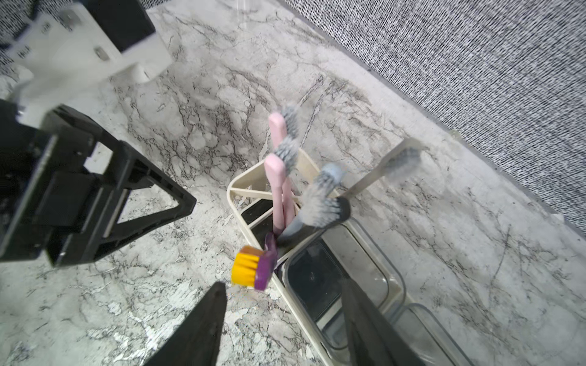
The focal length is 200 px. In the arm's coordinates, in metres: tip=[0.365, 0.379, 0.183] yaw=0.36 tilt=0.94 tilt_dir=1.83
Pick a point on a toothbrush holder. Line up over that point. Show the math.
Toothbrush holder: at (235, 191)
Spot straight below the gripper: (267, 291)
Gap right in the picture ≈ -0.037 m
Gap up in the picture ≈ 0.070 m
Picture right, in the arm's axes = (cos(yaw), sin(yaw)) = (cos(0.36), sin(0.36)) = (0.936, 0.352)
Picture up, in the arm's axes = (-sin(yaw), cos(yaw)) = (-0.352, 0.936)
Move = gap right × picture right + gap up × picture up = -0.037 × (0.936, 0.352) + 0.070 × (-0.352, 0.936) = (-0.059, 0.052) m
New position = tip + move = (0.365, 0.379) + (-0.059, 0.052) = (0.306, 0.431) m
Distance to move = √((-0.059)² + 0.052²) = 0.079 m
Lined up to begin with (within 0.02 m)? 0.079 ≥ 0.02, so no
